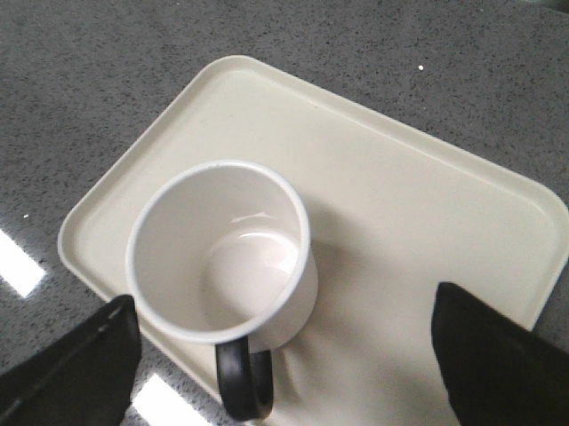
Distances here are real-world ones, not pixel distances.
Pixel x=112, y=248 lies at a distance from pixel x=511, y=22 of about 0.365 m.
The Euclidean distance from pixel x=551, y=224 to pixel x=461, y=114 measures 0.102 m.
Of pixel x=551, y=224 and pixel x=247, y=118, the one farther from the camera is pixel x=247, y=118.
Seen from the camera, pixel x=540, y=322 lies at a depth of 0.257 m.
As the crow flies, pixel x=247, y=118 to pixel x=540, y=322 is 0.250 m.
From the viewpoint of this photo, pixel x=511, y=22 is 0.361 m away.
